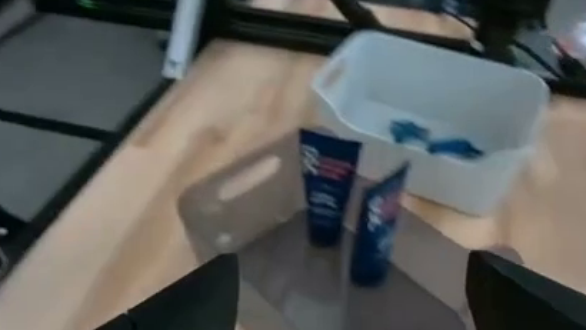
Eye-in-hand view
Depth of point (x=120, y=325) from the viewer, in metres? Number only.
0.071
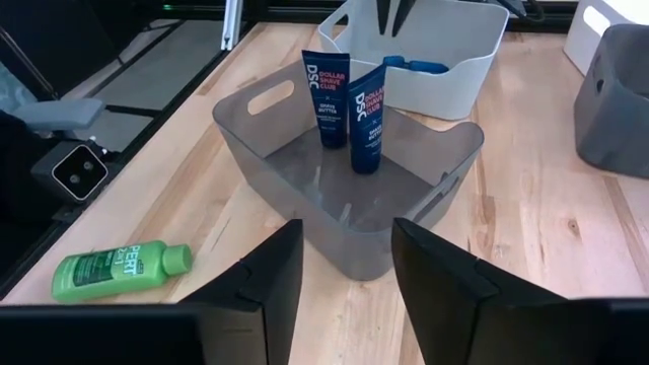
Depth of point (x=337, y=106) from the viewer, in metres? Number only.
0.317
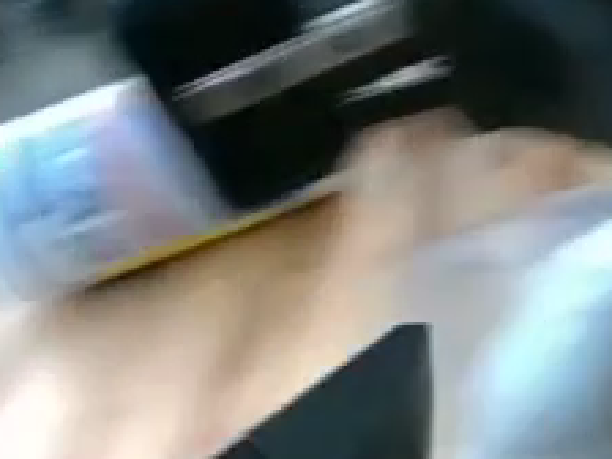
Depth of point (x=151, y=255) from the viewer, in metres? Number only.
0.544
